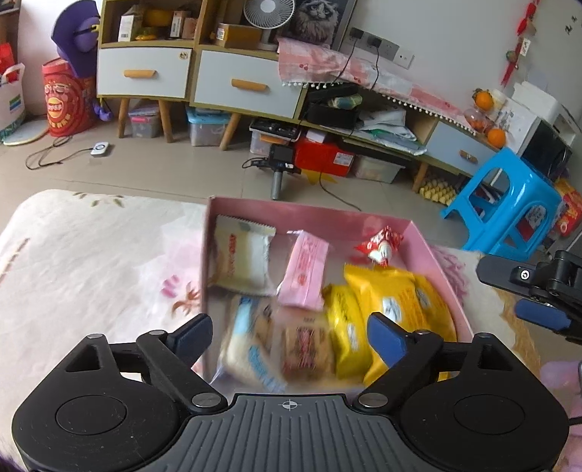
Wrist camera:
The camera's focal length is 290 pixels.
### Could you work out the distance between the spot at 93,73 and the red-and-white candy at 381,246? Measure in millimetres. Just the number.
1184

### Estimate the distance from the camera to the pink packet at 304,276. Measure in millimetres. Just the number.
246

### Which of the red-and-white candy at 381,246 or the blanket at 82,259 is the shorter distance from the camera?
blanket

### I'm checking: the blue plastic stool at 508,210 further than 400 mm from the camera? (Y/N)
Y

### Tell which is farther away: the white packet at 243,257 or the pink box at 310,212.
pink box

### How far apart, point to point, are the handle at 280,168 and the white packet at 243,257? Measure in millimetres. Just the number.
654

### what depth is the handle at 280,168 at
Measure in millimetres. Just the number.
876

